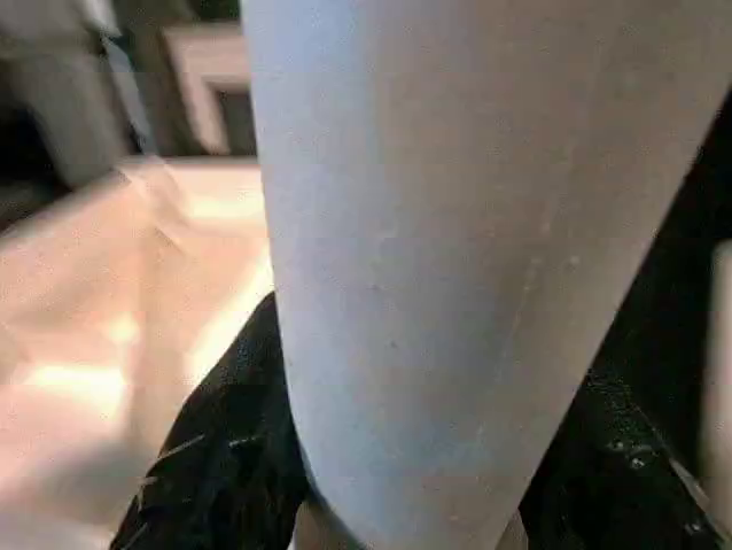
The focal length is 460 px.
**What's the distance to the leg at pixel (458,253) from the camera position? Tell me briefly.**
Roughly 0.045 m.

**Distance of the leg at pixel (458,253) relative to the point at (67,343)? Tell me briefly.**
roughly 0.328 m

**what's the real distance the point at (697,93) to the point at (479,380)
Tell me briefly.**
Looks like 0.036 m.

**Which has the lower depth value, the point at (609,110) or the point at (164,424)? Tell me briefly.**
That would be the point at (609,110).

